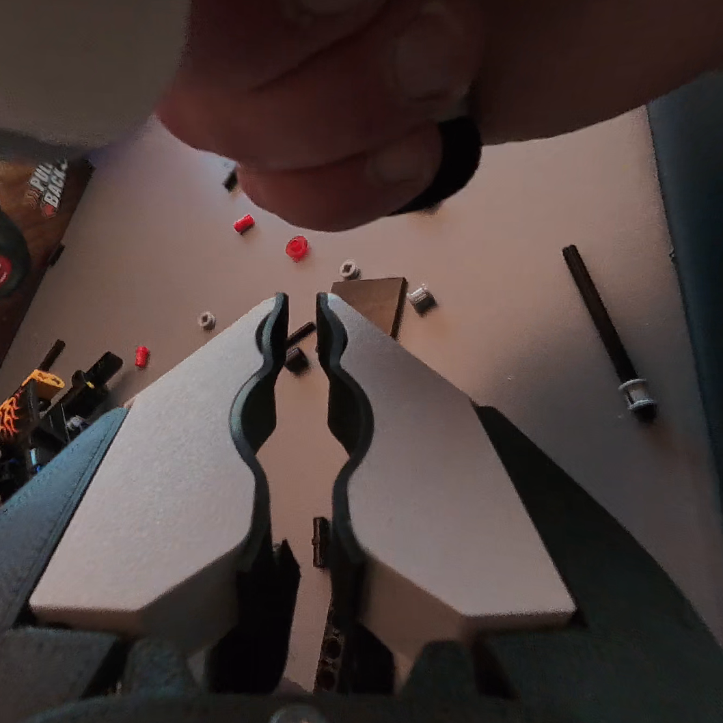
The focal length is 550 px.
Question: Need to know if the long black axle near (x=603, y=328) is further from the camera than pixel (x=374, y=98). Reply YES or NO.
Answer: YES

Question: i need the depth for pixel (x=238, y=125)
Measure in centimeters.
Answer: 8.6 cm

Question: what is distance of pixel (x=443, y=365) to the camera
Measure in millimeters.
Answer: 194 mm

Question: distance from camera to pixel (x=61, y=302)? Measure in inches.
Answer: 12.9 in

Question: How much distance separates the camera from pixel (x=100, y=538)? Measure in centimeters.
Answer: 6.9 cm

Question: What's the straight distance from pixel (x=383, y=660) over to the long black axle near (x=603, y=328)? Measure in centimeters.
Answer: 11.6 cm

